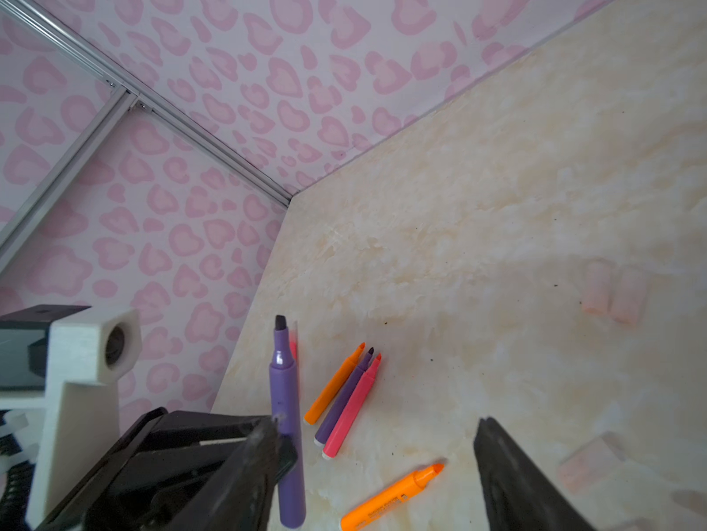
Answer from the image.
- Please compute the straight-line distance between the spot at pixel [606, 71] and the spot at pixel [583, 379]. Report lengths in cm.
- Approx. 29.6 centimetres.
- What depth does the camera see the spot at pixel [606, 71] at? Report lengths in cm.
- Approx. 28.9 centimetres.
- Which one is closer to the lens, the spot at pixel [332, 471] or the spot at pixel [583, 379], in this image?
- The spot at pixel [583, 379].
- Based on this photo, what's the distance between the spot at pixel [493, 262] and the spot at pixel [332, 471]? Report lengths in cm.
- Approx. 27.6 centimetres.
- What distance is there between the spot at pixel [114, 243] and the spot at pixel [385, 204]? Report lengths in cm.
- Approx. 56.4 centimetres.
